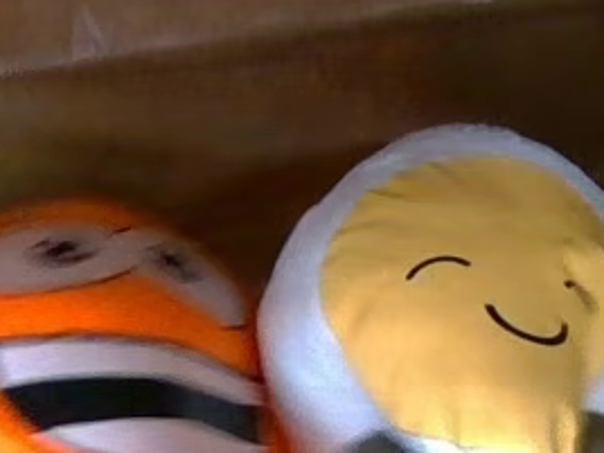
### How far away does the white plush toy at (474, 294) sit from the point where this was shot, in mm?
Roughly 101 mm from the viewpoint.

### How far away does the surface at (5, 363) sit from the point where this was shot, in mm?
Roughly 121 mm from the viewpoint.

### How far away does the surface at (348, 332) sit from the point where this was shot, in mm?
Roughly 105 mm from the viewpoint.

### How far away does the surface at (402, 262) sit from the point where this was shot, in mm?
Roughly 106 mm from the viewpoint.

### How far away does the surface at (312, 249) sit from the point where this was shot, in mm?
Roughly 114 mm from the viewpoint.

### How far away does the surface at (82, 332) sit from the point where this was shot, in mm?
Roughly 126 mm from the viewpoint.

